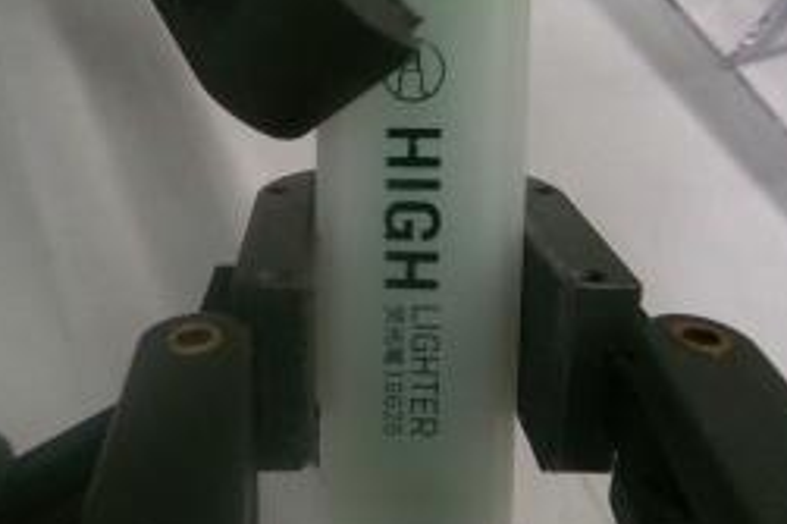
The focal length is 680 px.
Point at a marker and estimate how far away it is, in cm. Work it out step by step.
Pixel: (421, 152)
Endpoints: (317, 190), (521, 192)
Apparent size = √((521 - 317)² + (192 - 190)²) = 204 px
Real size ≈ 2.3 cm
Depth = focal length · real size / apparent size = 680 · 2.3 / 204 = 7.7 cm
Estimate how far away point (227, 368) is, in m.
0.061
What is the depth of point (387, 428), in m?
0.078
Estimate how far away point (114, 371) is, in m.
0.149
